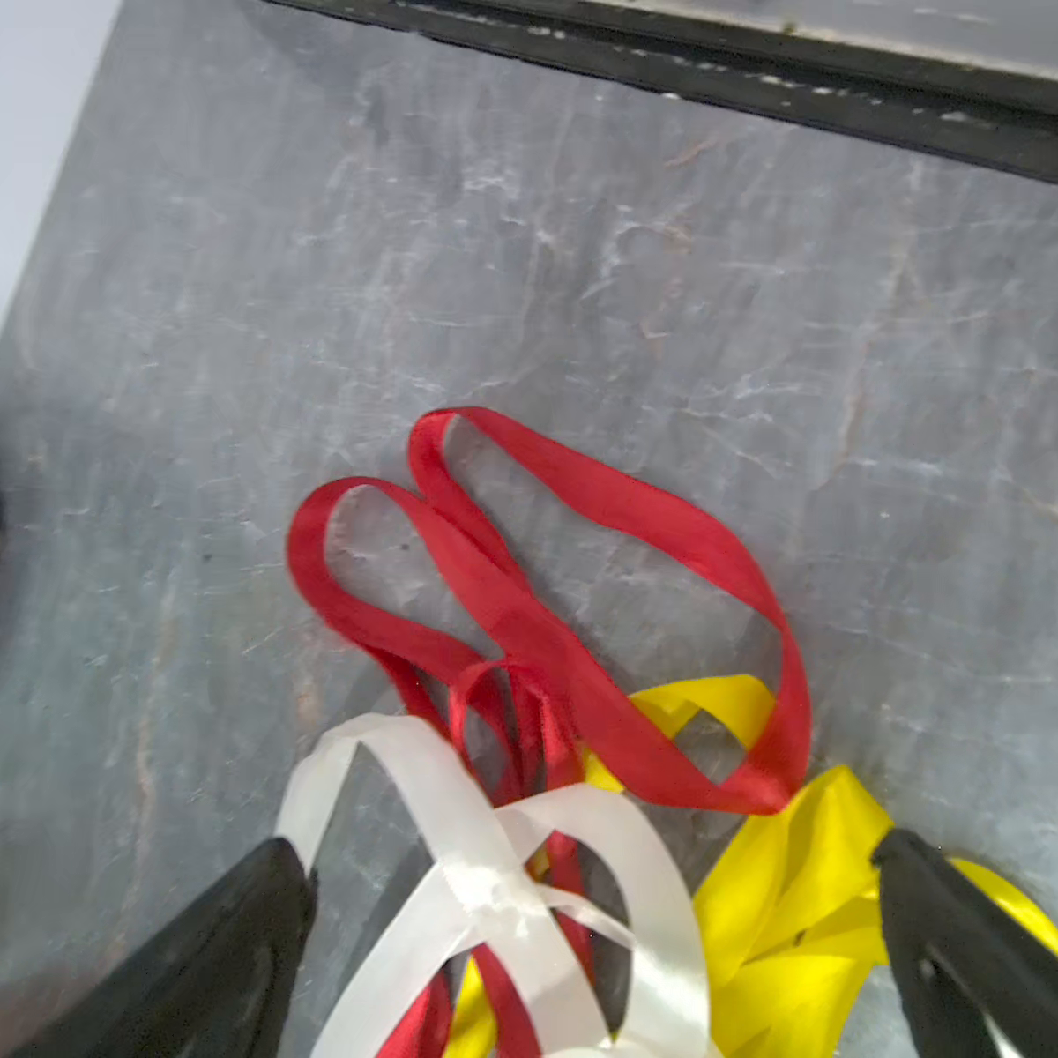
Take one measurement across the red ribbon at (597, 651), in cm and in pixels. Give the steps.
Physical size ≈ 15.4 cm
Edges: (408, 450), (750, 813)
Size in pixels = √((750 − 408)² + (813 − 450)²) = 499 px
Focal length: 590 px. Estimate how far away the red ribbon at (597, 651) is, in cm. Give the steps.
Depth = focal length × physical size ÷ size in pixels = 590 × 15.4 ÷ 499 = 18.2 cm
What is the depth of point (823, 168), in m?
0.18
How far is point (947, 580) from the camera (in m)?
0.15
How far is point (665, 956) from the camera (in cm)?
14.2
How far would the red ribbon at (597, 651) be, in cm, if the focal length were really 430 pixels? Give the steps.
Depth = focal length × physical size ÷ size in pixels = 430 × 15.4 ÷ 499 = 13.3 cm
